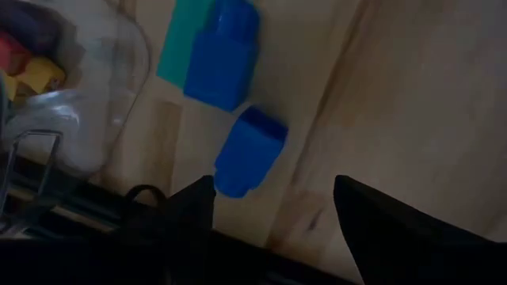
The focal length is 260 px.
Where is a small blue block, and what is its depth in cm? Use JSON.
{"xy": [252, 147], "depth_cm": 15.6}
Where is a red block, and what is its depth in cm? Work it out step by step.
Location: (14, 55)
Edge pixels: (15, 39), (15, 74)
Span in pixels = 74 - 39 = 35 px
True span ~ 2.3 cm
Depth = focal length * true span / span in pixels = 260 * 2.3 / 35 = 17.1 cm
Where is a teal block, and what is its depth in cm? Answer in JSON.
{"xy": [191, 12], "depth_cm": 14.9}
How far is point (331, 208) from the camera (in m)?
0.19
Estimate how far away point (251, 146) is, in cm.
15.6
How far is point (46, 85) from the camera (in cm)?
18.7
